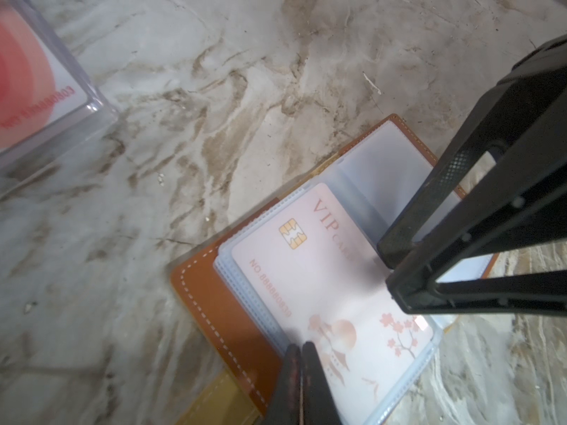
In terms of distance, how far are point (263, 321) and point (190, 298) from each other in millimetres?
31

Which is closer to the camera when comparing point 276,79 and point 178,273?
point 178,273

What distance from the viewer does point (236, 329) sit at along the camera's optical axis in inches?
3.85

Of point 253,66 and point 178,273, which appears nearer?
point 178,273

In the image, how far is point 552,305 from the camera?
2.58 inches

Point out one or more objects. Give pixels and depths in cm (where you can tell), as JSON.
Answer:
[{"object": "clear plastic case", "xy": [31, 92]}, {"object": "pale pink VIP credit card", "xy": [314, 280], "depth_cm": 10.4}]

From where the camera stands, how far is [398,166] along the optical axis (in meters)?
0.137

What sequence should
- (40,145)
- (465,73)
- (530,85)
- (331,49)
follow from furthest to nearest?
(465,73) → (331,49) → (40,145) → (530,85)

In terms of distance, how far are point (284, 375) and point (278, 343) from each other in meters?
0.022

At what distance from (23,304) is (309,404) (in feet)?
0.355

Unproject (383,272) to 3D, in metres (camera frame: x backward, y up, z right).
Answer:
(-0.109, -0.027, 0.048)

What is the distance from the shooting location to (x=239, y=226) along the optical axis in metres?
0.113

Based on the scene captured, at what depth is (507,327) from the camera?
0.124 meters

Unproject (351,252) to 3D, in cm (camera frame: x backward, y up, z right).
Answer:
(-11.0, -1.8, 3.2)

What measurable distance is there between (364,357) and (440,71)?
0.661 feet

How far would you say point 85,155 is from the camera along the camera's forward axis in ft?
0.378

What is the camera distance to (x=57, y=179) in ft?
0.361

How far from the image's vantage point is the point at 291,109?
14.4cm
